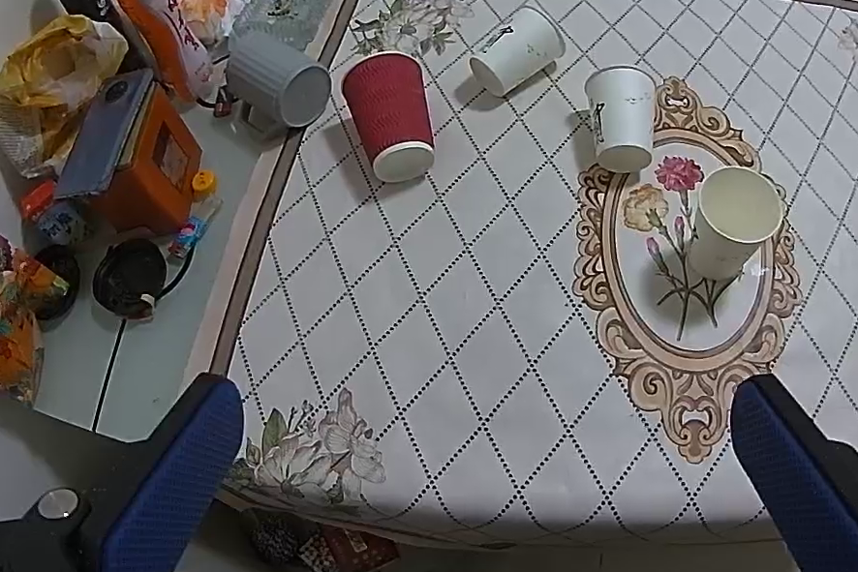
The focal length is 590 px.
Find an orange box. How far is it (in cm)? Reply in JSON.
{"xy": [145, 158], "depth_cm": 50.6}
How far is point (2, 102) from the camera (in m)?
0.458
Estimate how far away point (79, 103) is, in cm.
51.6
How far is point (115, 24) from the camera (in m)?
0.567
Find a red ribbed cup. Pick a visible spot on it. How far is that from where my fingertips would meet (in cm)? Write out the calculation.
Where the fingertips would meet: at (481, 355), depth ≈ 13.1 cm
Red ribbed cup: at (390, 116), depth ≈ 54.7 cm
Forward = object depth - fingertip depth = 54.7 - 13.1 = 41.6 cm
Right of the fingertips ≈ -8.6 cm
Down from the fingertips ≈ -11.4 cm
Straight-line distance = √(forward² + right² + down²) = √(41.6² + (-8.6)² + (-11.4)²) = 44.0 cm
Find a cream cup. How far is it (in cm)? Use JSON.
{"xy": [731, 221], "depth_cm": 43.4}
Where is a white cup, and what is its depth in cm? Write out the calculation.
Position in the image: (620, 116)
Edges: (619, 66), (619, 173)
Size in the image = 173 - 66 = 107 px
True size ≈ 10.4 cm
Distance = focal length × true size / size in the image = 590 × 10.4 / 107 = 57.3 cm
